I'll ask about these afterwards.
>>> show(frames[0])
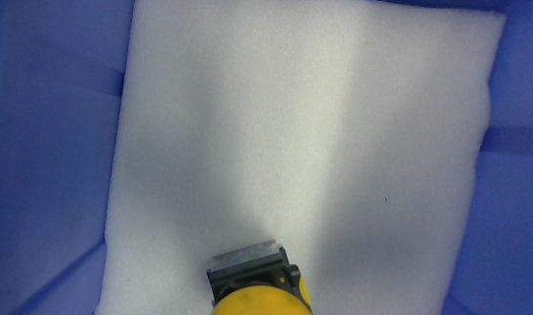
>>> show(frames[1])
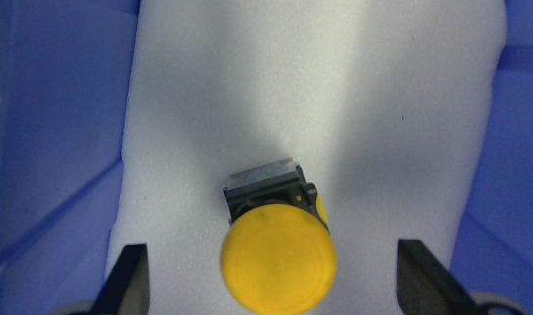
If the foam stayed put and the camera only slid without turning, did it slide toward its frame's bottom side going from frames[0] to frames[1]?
yes

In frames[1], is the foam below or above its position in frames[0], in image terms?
above

